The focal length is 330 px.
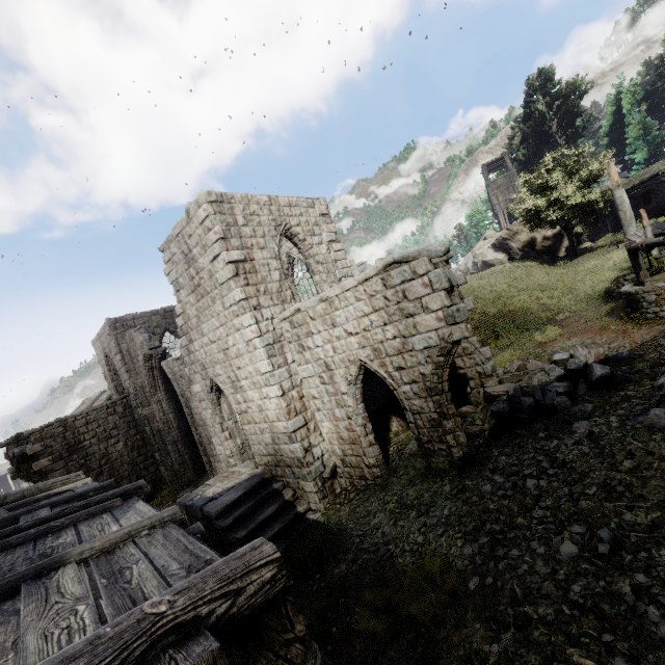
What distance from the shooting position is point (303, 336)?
1091 centimetres

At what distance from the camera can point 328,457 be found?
37.7 ft

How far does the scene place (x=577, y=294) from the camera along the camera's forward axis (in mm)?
15375

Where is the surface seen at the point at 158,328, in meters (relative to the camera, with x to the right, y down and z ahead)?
(-11.09, -0.23, 21.19)

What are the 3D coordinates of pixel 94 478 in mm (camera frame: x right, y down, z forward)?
(-13133, 8040, 18312)

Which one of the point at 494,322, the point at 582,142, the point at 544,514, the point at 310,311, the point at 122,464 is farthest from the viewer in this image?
the point at 582,142

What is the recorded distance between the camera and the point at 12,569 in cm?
363

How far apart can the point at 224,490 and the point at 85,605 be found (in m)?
10.4

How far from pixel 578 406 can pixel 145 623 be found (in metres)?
8.96

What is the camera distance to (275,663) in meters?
2.43

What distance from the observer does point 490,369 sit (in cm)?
1041

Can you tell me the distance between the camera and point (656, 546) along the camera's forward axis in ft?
14.6

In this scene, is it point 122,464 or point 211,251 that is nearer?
point 211,251

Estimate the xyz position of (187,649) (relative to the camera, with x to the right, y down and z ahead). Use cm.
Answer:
(-82, 181, 189)

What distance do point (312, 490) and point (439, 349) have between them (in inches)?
251

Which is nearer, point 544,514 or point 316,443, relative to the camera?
point 544,514

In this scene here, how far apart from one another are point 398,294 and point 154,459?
1952 cm

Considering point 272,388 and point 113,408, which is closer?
point 272,388

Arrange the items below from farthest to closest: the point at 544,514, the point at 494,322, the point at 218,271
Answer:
1. the point at 494,322
2. the point at 218,271
3. the point at 544,514

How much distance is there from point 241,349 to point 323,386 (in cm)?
313

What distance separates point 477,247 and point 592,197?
17662 mm

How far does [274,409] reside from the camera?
36.4 feet

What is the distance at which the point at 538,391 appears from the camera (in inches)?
339
